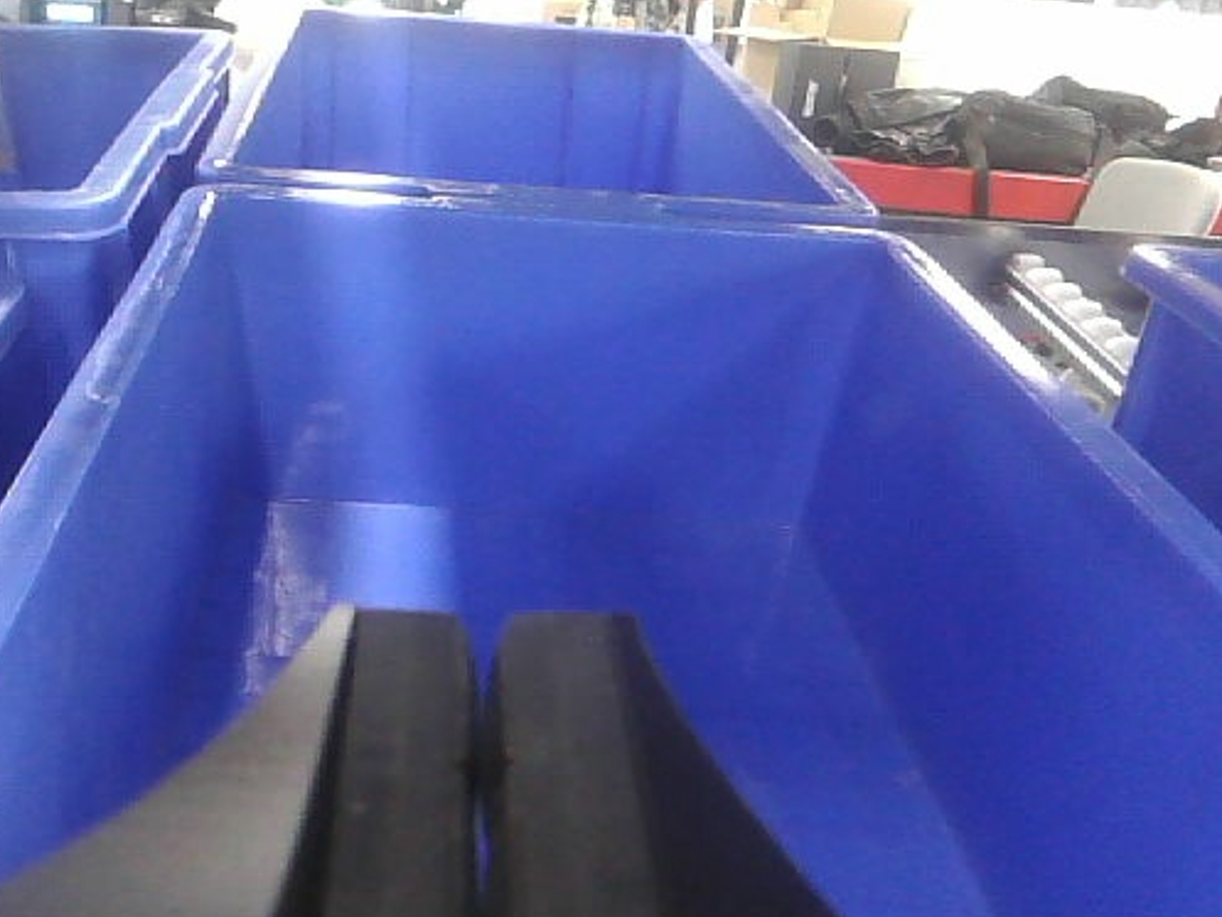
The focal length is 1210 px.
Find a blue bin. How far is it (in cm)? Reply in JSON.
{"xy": [542, 116], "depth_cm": 100.8}
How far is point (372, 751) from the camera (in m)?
0.10
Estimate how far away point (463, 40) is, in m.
0.99
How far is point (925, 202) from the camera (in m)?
2.45
